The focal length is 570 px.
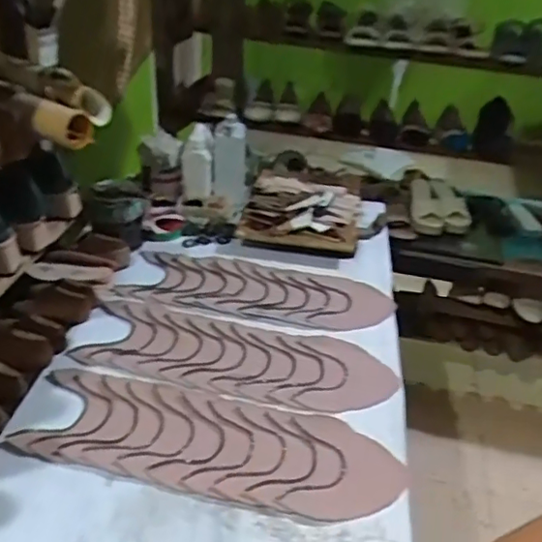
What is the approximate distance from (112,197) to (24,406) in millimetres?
452

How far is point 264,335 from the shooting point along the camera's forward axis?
102.2 centimetres

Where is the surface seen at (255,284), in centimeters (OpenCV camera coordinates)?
(-3.0, 2.6, 114.4)

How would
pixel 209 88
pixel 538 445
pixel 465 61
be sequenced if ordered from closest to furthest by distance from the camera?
pixel 465 61, pixel 209 88, pixel 538 445

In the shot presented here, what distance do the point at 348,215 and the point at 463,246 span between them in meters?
0.418

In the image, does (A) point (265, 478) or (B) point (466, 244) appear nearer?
(A) point (265, 478)

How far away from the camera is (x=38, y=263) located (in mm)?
1103

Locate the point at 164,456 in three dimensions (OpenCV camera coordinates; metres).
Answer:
(-0.148, 0.257, 0.793)

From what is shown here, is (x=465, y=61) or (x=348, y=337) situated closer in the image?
(x=348, y=337)

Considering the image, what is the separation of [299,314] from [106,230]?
1.500 feet

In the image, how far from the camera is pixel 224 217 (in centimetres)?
138.6

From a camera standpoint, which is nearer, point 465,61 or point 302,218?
point 302,218

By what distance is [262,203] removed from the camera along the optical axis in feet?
4.263

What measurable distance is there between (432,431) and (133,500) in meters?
1.285

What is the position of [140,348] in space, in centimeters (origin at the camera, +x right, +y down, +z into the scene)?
(-22.1, 13.2, 97.3)

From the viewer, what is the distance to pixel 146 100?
2056 mm

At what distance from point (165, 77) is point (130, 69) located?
0.289 metres

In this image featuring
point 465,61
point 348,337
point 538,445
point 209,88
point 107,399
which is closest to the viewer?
point 107,399

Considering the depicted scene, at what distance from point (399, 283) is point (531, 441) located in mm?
661

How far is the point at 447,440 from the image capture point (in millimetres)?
1783

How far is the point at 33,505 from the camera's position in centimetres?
72.8

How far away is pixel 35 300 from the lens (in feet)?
3.352

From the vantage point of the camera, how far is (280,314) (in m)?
1.070
